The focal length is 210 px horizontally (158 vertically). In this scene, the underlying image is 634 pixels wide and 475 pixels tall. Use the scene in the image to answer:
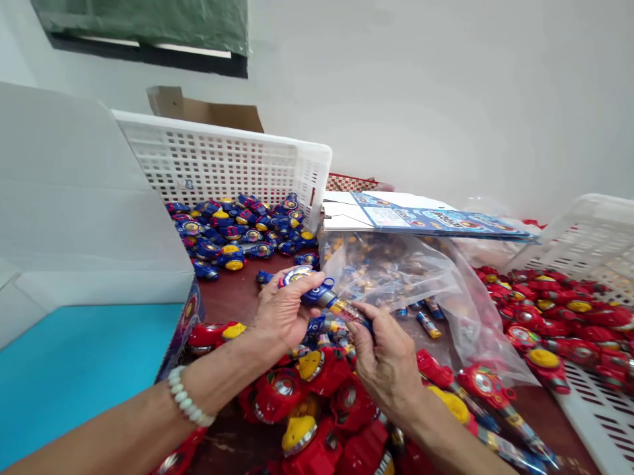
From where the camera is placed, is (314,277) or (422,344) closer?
(314,277)

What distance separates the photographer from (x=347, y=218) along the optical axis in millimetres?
534

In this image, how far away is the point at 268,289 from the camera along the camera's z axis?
0.896 feet

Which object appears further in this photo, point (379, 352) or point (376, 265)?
point (376, 265)

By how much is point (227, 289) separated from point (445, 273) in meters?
0.496

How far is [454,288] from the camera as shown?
1.232ft

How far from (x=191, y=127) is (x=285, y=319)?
23.15 inches

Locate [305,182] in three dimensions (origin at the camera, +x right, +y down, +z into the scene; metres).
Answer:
(-0.035, -0.249, 0.712)

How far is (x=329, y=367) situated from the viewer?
257 mm

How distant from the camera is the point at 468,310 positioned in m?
0.414

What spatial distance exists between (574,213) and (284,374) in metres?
0.776

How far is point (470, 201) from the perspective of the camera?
3.109 ft

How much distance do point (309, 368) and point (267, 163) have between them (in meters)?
0.713

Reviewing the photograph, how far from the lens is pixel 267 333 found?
0.688ft

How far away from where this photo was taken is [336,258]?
1.622ft

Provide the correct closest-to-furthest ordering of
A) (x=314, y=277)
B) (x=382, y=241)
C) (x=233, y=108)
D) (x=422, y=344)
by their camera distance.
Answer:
(x=314, y=277), (x=422, y=344), (x=382, y=241), (x=233, y=108)

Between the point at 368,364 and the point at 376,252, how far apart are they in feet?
1.462

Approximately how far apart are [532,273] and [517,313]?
0.633ft

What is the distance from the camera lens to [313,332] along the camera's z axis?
36.5 centimetres

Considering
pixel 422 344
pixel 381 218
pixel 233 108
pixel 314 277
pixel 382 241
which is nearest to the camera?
pixel 314 277

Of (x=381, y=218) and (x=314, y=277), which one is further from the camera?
(x=381, y=218)

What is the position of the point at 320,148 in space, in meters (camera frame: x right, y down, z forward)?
(0.012, -0.335, 0.587)

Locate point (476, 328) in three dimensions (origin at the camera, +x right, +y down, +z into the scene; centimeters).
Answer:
(31.2, 23.6, 37.1)
